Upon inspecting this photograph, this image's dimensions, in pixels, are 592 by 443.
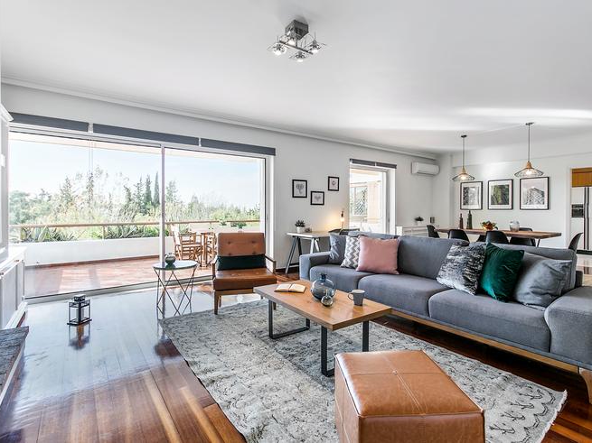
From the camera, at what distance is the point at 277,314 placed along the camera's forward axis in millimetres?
3469

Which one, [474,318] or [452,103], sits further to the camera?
[452,103]

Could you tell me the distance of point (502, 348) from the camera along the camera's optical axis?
2.36 metres

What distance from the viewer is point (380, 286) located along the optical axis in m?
3.24

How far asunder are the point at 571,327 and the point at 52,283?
5.62 meters

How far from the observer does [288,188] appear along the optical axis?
587 cm

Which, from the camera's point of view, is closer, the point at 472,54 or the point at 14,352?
the point at 14,352

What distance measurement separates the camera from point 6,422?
5.81 feet

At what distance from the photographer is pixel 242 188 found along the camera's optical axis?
224 inches

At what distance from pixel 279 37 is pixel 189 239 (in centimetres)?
396

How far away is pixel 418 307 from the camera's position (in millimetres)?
2894

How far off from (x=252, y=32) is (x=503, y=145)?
21.7 feet

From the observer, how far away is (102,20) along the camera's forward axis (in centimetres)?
248

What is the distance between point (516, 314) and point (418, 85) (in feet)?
8.63

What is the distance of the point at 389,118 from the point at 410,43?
233cm

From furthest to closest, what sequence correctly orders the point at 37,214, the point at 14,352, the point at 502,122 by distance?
the point at 502,122 > the point at 37,214 > the point at 14,352

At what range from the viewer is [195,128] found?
16.1 feet

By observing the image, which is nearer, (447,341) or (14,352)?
(14,352)

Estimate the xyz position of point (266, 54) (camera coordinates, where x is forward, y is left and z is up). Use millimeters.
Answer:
(3046, 274, 1540)

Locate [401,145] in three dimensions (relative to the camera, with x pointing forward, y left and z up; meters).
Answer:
(7.22, -2.31, 1.66)

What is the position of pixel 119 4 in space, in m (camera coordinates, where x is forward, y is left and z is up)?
(2.29, 1.22, 1.51)

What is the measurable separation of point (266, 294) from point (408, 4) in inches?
95.5

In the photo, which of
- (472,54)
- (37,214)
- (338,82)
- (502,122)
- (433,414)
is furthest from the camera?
(502,122)
